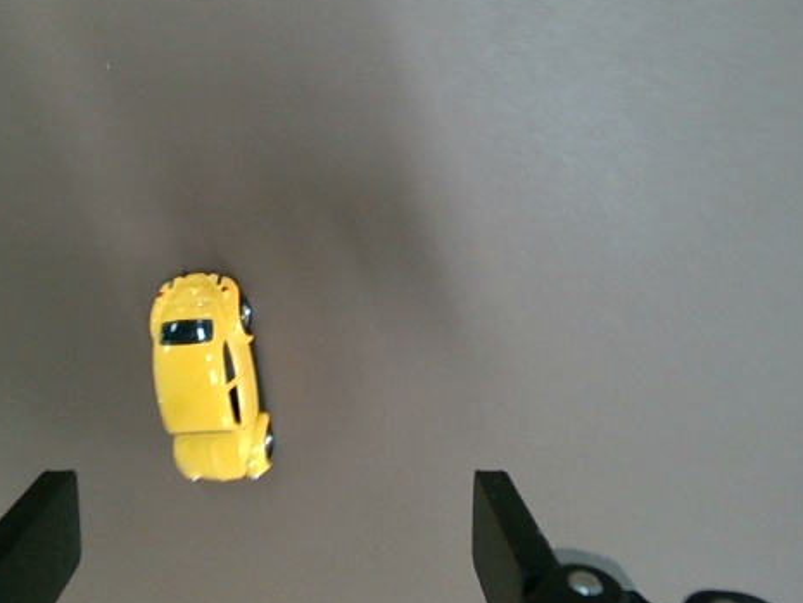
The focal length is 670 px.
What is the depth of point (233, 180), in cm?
31.7
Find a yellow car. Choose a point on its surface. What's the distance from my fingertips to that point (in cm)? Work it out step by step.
Where the fingertips would meet: pixel (277, 483), depth ≈ 16.4 cm
Yellow car: pixel (204, 368), depth ≈ 30.2 cm
Forward = object depth - fingertip depth = 30.2 - 16.4 = 13.8 cm
Right of the fingertips ≈ -4.2 cm
Down from the fingertips ≈ 0.0 cm
Total distance = √(forward² + right² + down²) = √(13.8² + (-4.2)² + 0.0²) = 14.4 cm
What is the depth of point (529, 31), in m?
0.281
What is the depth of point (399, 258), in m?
0.312
